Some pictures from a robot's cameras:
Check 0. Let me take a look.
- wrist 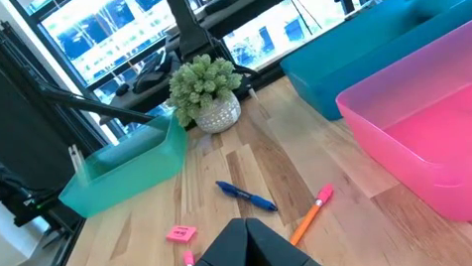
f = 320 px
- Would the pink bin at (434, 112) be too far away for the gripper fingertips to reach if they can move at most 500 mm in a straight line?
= No
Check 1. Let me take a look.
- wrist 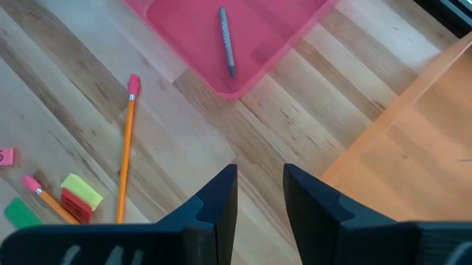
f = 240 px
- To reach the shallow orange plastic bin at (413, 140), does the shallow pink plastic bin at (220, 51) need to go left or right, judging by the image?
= right
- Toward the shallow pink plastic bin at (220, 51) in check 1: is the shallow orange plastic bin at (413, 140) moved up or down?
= up
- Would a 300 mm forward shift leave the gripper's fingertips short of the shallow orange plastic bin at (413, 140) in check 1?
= No
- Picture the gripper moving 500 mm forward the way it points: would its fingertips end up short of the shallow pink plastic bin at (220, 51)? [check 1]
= No
